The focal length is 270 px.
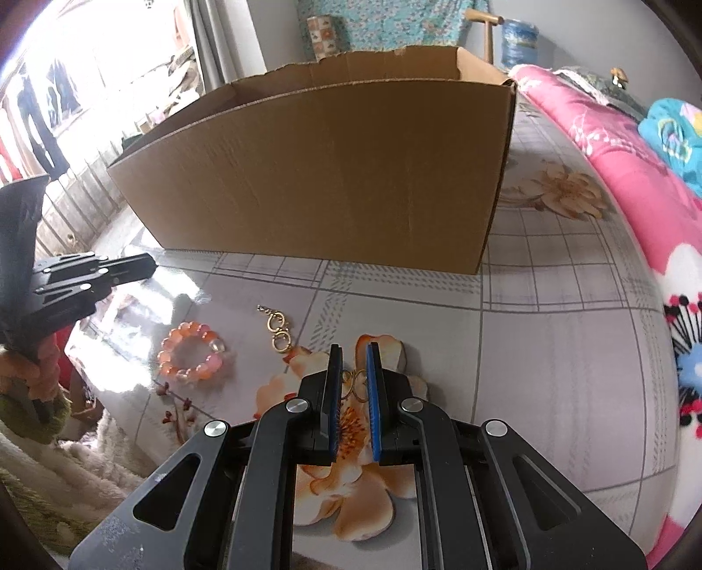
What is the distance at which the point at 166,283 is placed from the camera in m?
0.206

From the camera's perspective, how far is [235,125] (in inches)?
3.96

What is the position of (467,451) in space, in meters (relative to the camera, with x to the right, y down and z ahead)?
(0.031, 0.047, 0.063)

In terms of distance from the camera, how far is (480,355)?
0.128m

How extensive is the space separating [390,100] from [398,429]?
113 mm

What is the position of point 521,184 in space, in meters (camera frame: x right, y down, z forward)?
(0.146, -0.094, 0.197)

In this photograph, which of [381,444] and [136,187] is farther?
[136,187]

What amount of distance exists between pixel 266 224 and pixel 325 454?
0.141 meters

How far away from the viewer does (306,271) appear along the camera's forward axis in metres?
0.182

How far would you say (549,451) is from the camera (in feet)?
0.277

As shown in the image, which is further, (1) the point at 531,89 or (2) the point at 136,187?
(1) the point at 531,89

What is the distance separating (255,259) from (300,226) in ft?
0.203

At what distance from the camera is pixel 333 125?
0.096m

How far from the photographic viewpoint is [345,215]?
0.142 metres

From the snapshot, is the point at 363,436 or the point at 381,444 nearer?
the point at 381,444

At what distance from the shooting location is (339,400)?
3.45 inches

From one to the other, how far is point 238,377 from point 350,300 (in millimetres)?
83
